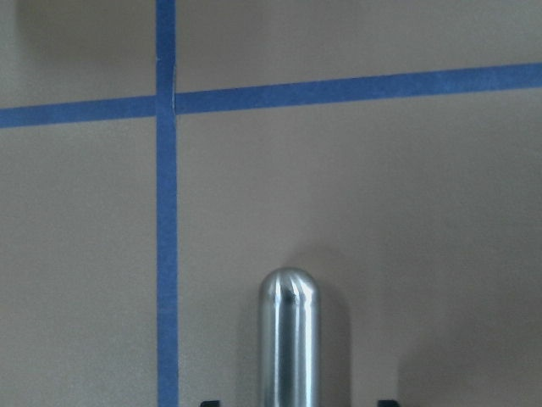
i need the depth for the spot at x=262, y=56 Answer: I'd say 17.1 cm.
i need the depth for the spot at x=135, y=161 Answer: I'd say 18.1 cm.
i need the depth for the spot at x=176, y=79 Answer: I'd say 17.8 cm.
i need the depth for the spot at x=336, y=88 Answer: I'd say 16.5 cm.
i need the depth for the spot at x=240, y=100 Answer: I'd say 17.2 cm.
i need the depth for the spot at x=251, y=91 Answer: I'd say 17.2 cm.
